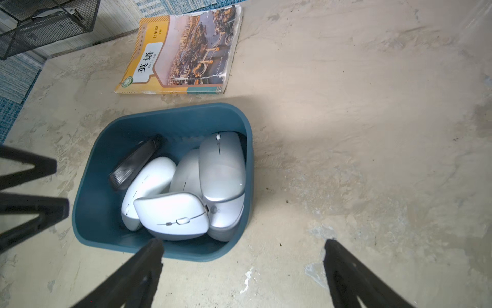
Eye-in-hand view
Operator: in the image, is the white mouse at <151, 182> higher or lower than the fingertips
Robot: In the image, the white mouse at <151, 182> appears higher than the fingertips.
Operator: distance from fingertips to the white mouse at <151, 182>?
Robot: Around 21.1cm to the white mouse at <151, 182>.
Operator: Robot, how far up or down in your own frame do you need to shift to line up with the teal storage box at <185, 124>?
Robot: 0.6cm up.
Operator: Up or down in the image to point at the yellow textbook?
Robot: In the picture, up.
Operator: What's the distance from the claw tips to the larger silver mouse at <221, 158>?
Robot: It's 12.6cm.
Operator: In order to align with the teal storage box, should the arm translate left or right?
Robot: Hmm, left.
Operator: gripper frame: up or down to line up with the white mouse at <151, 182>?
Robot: It's down.
